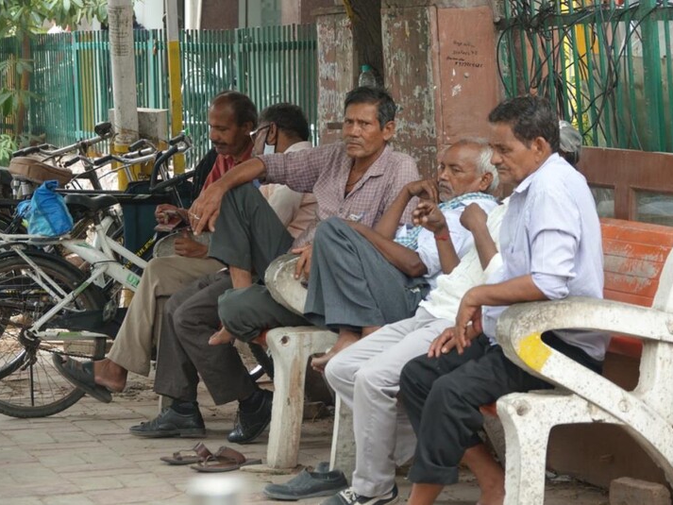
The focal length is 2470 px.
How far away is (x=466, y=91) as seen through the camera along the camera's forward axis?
10869mm

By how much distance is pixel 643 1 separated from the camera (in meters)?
9.29

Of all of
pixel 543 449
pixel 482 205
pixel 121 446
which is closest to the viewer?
pixel 543 449

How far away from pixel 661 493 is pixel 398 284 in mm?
1499

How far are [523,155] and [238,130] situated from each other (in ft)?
14.9

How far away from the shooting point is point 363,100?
34.0ft

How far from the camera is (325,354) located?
393 inches

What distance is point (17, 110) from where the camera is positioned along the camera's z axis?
33.1 metres

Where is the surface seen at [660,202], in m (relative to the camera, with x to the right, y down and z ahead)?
(1.18, -0.18, 9.00)

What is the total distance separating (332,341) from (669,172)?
6.79 ft

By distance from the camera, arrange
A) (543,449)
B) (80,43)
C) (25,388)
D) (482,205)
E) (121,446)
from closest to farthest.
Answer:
(543,449) → (482,205) → (121,446) → (25,388) → (80,43)

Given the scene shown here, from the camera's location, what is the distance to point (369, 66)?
13.2 meters

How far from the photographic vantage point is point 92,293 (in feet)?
42.3

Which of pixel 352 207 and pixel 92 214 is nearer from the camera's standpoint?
pixel 352 207

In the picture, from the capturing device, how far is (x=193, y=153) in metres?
24.7

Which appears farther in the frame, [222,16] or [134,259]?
[222,16]

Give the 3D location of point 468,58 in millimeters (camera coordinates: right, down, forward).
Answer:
(580, -854, 10854)

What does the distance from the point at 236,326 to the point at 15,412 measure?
8.42 feet

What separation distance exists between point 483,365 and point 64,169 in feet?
23.3

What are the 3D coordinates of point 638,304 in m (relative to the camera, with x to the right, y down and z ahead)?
(1.02, 0.18, 8.33)

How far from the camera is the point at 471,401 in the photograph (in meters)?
7.93

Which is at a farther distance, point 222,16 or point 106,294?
point 222,16

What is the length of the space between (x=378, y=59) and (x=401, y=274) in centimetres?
377
